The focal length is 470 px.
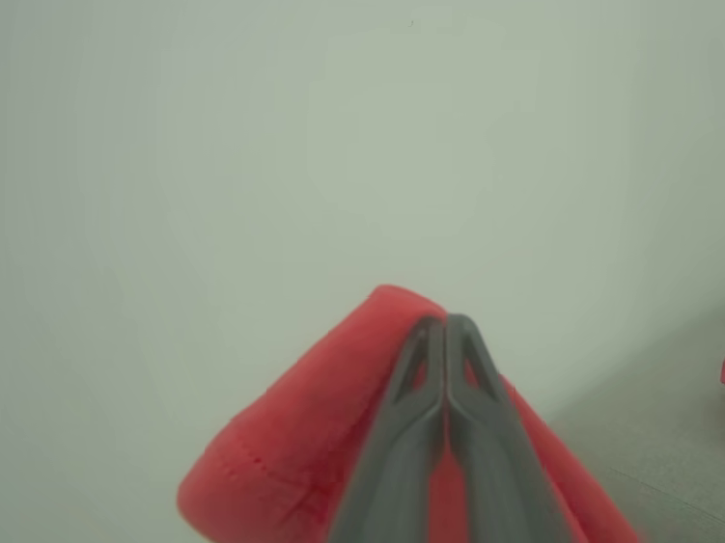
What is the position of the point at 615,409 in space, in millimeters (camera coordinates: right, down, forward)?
(357, 196, 603)

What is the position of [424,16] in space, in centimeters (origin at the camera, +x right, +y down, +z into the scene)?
(8.0, -32.4, 60.2)

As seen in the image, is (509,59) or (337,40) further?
(509,59)

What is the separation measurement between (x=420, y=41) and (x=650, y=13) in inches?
18.27

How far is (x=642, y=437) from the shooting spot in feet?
1.71

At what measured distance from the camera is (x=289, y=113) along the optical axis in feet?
1.84

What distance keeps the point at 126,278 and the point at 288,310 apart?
16.7cm

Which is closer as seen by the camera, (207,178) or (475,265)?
(207,178)

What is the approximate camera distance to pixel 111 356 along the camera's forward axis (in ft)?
1.72

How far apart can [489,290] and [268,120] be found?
38.5 cm

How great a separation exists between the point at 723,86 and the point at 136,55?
1026 millimetres

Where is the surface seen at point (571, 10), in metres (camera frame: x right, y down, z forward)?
(0.317, -0.402, 0.680)

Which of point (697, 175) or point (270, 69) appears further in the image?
point (697, 175)

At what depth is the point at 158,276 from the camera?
0.53m

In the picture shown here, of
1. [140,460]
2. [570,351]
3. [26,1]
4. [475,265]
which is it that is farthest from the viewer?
[570,351]

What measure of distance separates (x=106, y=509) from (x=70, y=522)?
0.03 meters

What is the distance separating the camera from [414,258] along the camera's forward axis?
0.65m

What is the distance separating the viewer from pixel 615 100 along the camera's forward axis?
74.0 cm

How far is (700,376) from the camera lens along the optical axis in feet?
1.96

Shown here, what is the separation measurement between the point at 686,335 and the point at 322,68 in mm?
825

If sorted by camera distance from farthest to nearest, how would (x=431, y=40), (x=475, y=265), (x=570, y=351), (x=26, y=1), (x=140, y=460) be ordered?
(x=570, y=351)
(x=475, y=265)
(x=431, y=40)
(x=140, y=460)
(x=26, y=1)

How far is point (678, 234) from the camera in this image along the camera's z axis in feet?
2.79

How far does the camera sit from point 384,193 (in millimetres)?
617
